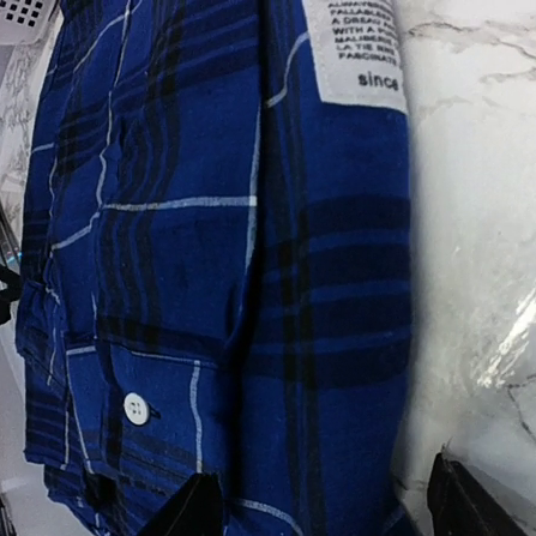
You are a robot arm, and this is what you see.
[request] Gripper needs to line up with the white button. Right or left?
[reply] Left
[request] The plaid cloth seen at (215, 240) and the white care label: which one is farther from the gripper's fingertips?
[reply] The white care label
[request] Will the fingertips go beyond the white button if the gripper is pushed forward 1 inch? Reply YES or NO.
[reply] NO
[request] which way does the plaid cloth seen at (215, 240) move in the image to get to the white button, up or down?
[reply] Down
